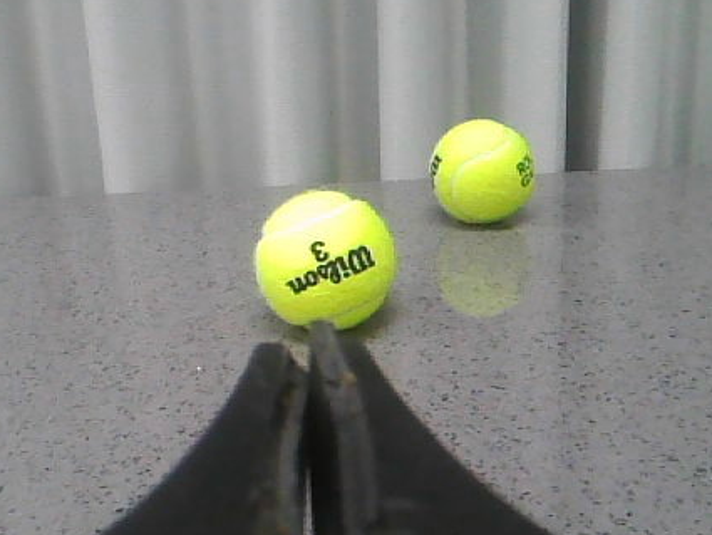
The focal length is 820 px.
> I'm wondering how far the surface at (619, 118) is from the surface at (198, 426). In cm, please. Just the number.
46.2
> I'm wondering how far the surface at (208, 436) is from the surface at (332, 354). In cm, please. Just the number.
2.7
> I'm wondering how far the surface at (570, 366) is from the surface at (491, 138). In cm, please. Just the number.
20.2
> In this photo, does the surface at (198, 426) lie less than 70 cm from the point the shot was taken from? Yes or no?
yes
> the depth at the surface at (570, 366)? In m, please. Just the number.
0.364
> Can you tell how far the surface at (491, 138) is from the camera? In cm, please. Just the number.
52.4
